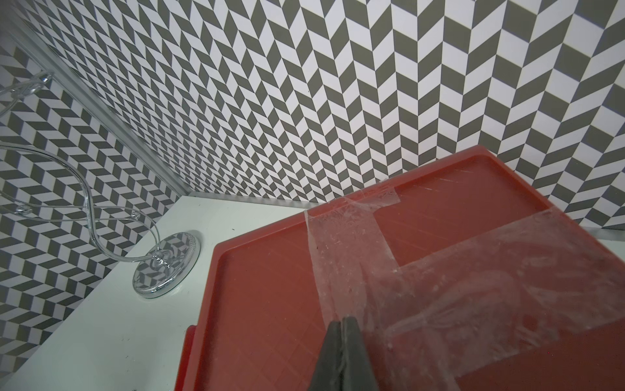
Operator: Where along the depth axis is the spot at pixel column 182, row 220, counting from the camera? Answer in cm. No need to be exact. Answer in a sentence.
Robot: The spot at pixel column 182, row 220 is at a depth of 60 cm.
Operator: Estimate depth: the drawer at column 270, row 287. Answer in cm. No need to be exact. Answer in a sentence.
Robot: Measured from the camera, the drawer at column 270, row 287 is 13 cm away.
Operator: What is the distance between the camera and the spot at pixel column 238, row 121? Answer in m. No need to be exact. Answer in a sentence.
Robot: The distance from the camera to the spot at pixel column 238, row 121 is 0.43 m.
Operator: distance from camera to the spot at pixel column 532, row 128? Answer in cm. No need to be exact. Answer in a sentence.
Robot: In camera coordinates, the spot at pixel column 532, row 128 has a depth of 25 cm.
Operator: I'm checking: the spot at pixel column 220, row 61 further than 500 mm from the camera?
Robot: No.
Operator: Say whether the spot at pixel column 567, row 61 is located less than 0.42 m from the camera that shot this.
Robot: Yes.
